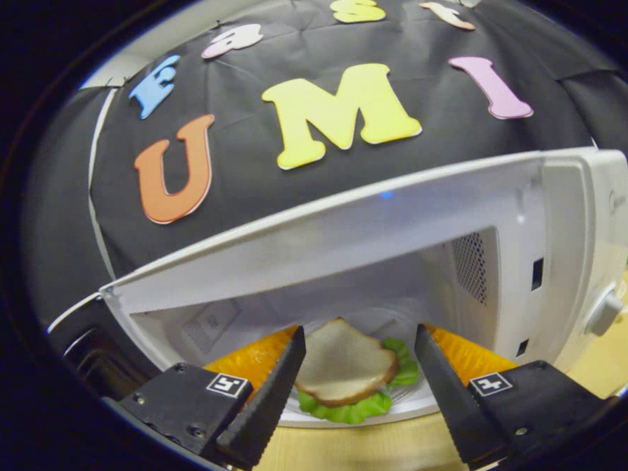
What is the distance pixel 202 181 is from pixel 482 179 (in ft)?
2.043

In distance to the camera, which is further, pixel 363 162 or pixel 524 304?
pixel 363 162

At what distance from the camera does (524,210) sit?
7.1 centimetres

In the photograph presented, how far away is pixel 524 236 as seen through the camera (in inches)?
2.96

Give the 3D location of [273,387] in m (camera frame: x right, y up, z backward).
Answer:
(-0.022, -0.075, -0.077)

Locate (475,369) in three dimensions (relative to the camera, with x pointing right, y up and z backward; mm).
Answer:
(69, -70, -64)

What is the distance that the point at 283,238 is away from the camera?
8.9 centimetres

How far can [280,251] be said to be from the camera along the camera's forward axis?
9.1 centimetres

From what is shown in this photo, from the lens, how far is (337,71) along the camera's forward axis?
1.526ft

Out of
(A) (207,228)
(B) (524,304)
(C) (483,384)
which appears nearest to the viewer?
(C) (483,384)

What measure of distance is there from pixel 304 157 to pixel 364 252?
1.547ft

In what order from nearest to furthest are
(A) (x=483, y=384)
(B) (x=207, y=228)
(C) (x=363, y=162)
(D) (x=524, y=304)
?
(A) (x=483, y=384) < (D) (x=524, y=304) < (C) (x=363, y=162) < (B) (x=207, y=228)

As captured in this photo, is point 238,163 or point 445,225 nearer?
point 445,225

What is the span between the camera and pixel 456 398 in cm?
5.2

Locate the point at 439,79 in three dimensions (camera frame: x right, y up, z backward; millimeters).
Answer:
(321, 509, -408)

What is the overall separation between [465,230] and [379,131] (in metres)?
0.493

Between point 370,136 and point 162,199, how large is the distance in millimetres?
628

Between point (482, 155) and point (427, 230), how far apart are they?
1.796ft

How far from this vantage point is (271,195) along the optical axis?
524 mm

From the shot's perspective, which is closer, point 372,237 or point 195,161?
point 372,237

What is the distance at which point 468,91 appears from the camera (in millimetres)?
386

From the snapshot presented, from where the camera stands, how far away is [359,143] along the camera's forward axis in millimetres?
485

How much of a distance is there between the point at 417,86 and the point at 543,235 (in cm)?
60.3
